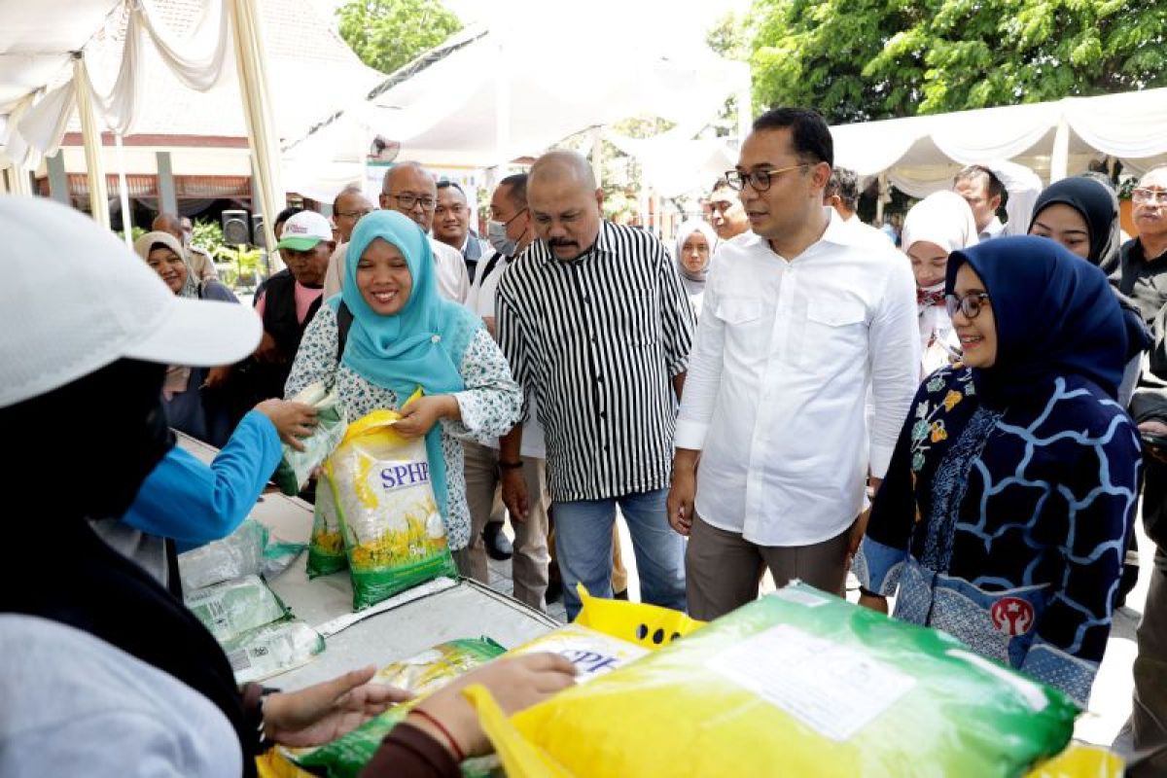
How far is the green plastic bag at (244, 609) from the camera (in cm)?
169.9
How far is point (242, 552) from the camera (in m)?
1.825
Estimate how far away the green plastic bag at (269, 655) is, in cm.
162.2
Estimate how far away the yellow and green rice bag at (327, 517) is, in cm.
198.3
